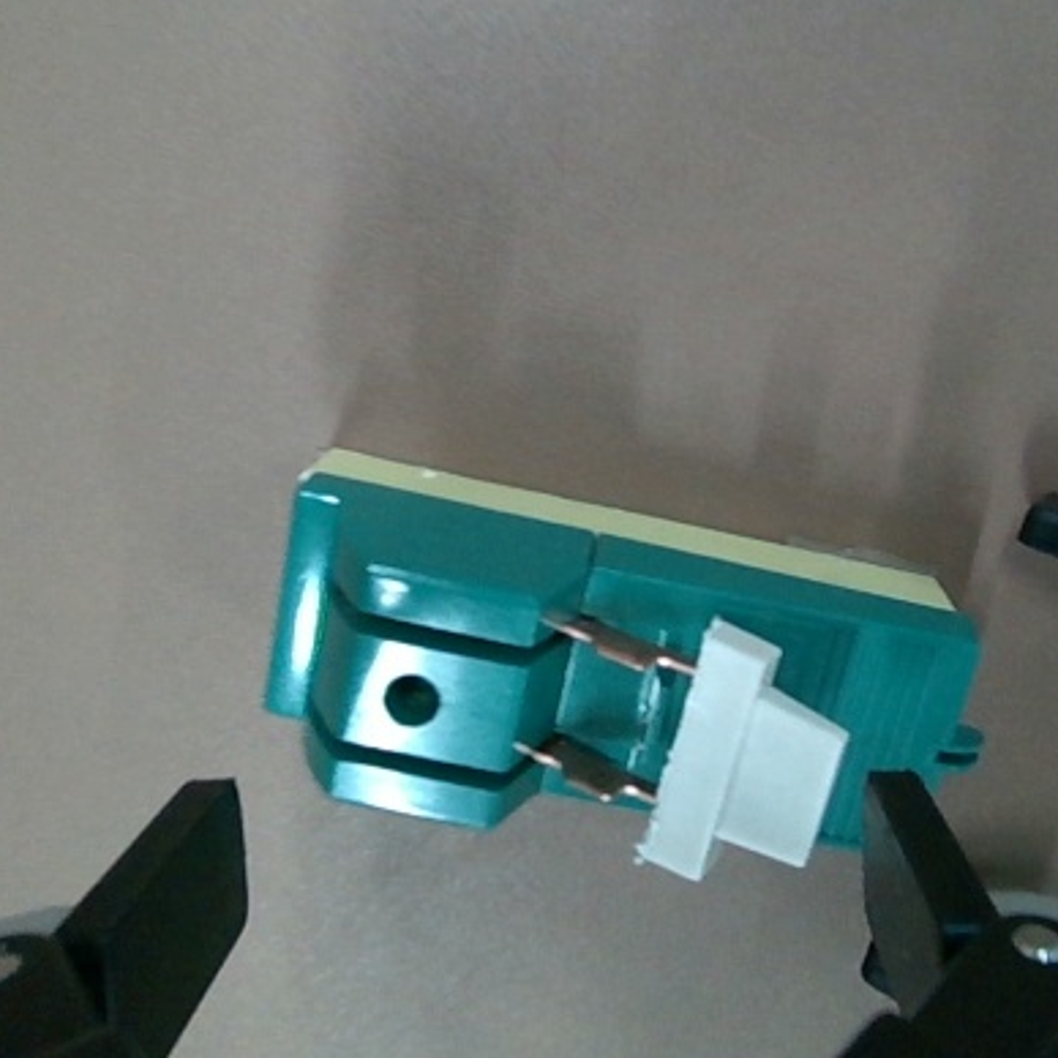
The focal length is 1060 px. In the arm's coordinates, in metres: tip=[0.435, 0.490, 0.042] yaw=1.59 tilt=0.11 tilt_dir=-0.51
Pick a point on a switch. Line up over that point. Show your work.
Switch: at (565, 663)
Spot straight below the gripper: (558, 778)
Gap right in the image ≈ 0.000 m
Gap up in the image ≈ 0.017 m
Image right, in the arm's axes = (cos(yaw), sin(yaw)) = (cos(1.59), sin(1.59)) = (-0.019, 1.000)
Image up, in the arm's axes = (-sin(yaw), cos(yaw)) = (-1.000, -0.019)
Move = gap right × image right + gap up × image up = 0.000 × (-0.019, 1.000) + 0.017 × (-1.000, -0.019) = (-0.017, 0.000) m
Target = tip + move = (0.435, 0.490) + (-0.017, 0.000) = (0.418, 0.490) m
Length of the move = √((-0.017)² + 0.000²) = 0.017 m
Lined up already (within 0.02 m)? 0.017 < 0.02, so yes
